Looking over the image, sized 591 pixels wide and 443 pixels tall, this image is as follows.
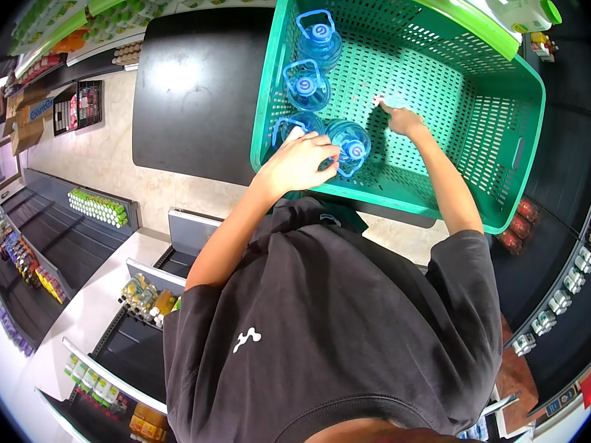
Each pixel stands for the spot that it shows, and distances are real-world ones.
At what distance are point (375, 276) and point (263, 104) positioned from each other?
309mm

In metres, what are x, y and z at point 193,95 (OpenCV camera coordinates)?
(-0.332, -0.406, 0.600)

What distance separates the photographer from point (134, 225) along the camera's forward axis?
1648 mm

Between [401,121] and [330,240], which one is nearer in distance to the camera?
[330,240]

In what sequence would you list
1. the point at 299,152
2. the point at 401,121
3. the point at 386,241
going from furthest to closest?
1. the point at 386,241
2. the point at 401,121
3. the point at 299,152

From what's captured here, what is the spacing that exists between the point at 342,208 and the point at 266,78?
0.450 m

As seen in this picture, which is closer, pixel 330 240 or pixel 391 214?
pixel 330 240

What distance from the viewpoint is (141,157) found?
0.706 meters

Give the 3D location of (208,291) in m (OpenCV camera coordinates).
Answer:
(-0.138, 0.111, 0.331)

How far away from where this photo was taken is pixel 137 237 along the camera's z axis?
1.566 meters

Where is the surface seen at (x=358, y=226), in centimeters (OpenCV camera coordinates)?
(17.0, 1.2, 59.7)

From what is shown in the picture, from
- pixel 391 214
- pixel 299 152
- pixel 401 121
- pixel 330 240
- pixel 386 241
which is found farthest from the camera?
pixel 386 241

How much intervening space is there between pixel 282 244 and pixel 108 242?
219.8cm

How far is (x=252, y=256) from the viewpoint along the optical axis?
0.422 meters

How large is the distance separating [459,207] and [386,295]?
0.667 feet

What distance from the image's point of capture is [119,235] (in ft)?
5.119

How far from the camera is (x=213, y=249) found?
364mm

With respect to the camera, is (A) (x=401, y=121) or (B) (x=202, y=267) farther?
(A) (x=401, y=121)

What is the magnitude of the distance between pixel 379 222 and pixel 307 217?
1.182 metres

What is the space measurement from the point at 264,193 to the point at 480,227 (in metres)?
0.370

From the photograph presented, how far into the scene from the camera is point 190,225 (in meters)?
1.454

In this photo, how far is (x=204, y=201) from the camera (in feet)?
5.244

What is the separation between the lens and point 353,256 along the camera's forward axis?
1.097 feet
